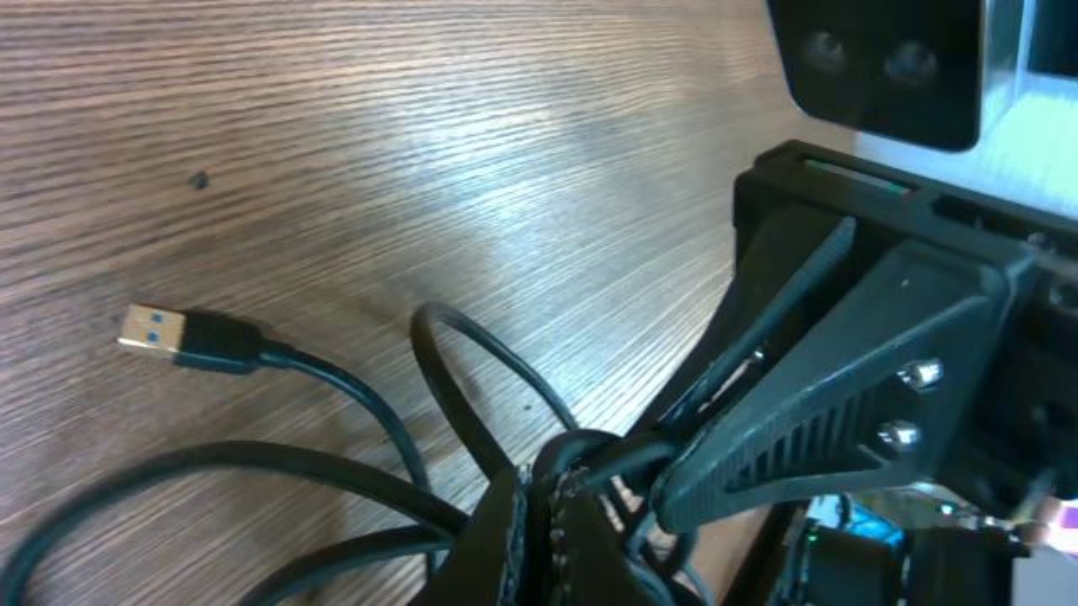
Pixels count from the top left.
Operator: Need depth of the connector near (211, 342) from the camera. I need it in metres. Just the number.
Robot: 0.147
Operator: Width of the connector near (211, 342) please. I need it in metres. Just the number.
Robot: 0.014
